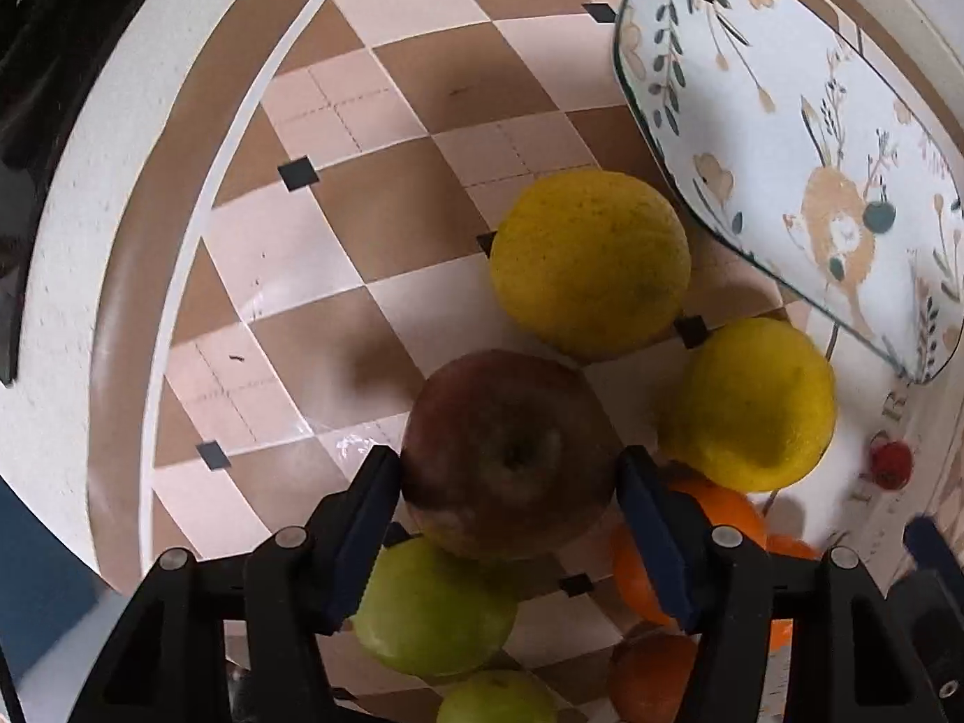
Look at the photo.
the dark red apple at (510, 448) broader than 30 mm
yes
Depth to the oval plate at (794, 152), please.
151 mm
